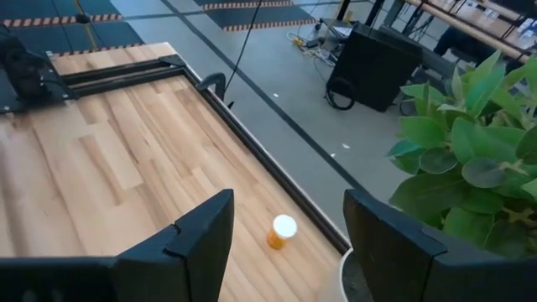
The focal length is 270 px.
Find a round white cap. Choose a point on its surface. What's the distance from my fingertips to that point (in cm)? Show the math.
Where the fingertips would meet: pixel (293, 199), depth ≈ 10.9 cm
Round white cap: pixel (284, 225), depth ≈ 50.0 cm
Ahead = object depth - fingertip depth = 50.0 - 10.9 = 39.1 cm
Right of the fingertips ≈ 2.1 cm
Down from the fingertips ≈ 11.4 cm
Straight-line distance = √(ahead² + right² + down²) = √(39.1² + 2.1² + 11.4²) = 40.8 cm
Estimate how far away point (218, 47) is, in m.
2.66
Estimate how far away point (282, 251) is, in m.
0.54
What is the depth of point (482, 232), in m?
0.16
